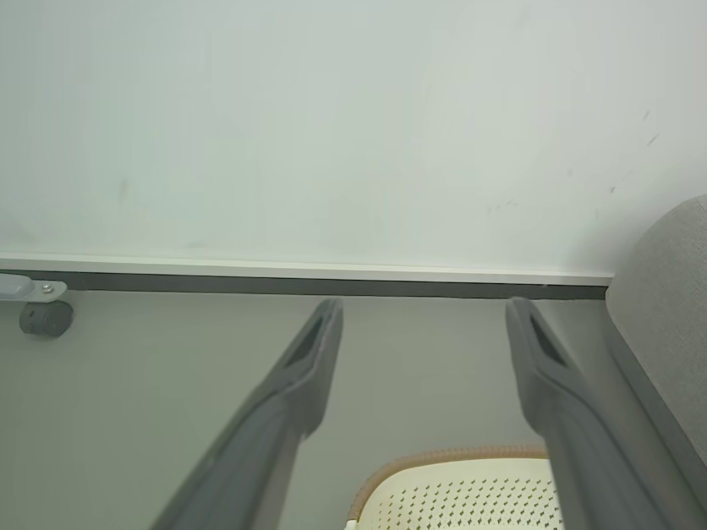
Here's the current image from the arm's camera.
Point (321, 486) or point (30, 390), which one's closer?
point (321, 486)

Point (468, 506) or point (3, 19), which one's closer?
point (468, 506)

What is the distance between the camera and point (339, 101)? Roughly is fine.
560 millimeters

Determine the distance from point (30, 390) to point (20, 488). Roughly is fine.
138 millimeters

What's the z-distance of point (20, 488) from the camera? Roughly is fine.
484 millimeters

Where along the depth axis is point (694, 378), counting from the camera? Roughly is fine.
426 millimeters

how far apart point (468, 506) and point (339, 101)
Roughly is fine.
524 millimeters

